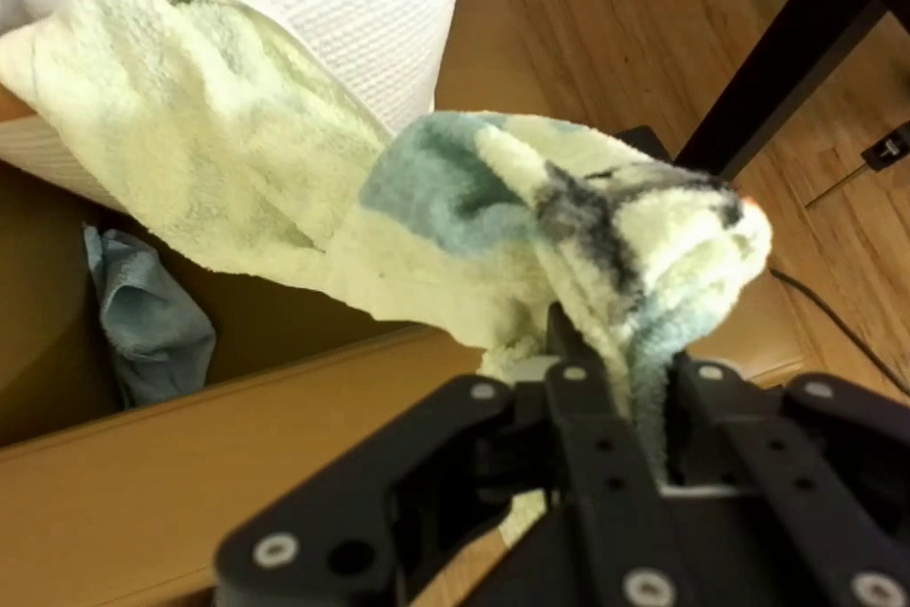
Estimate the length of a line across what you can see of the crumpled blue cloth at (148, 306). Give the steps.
Real span: about 9.0 cm
Edges: (99, 321), (190, 294)
Apparent span = sqrt((190 - 99)^2 + (321 - 294)^2) = 95 px
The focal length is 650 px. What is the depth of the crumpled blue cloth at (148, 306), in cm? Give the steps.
Depth = focal length * real span / apparent span = 650 * 9.0 / 95 = 61.6 cm
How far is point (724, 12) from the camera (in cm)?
143.9
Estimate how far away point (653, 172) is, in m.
0.147
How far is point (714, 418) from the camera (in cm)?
11.4
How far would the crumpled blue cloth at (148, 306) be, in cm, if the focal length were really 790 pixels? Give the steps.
Depth = focal length * real span / apparent span = 790 * 9.0 / 95 = 74.8 cm
